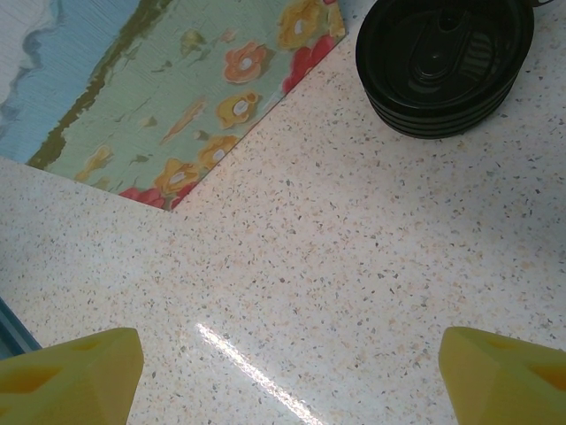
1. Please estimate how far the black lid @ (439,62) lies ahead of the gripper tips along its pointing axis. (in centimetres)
15.4
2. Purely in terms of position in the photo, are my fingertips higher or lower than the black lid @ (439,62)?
Lower
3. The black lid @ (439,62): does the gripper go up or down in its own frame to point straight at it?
up
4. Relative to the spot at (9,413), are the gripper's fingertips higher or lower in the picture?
Higher
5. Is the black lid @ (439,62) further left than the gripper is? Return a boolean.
False
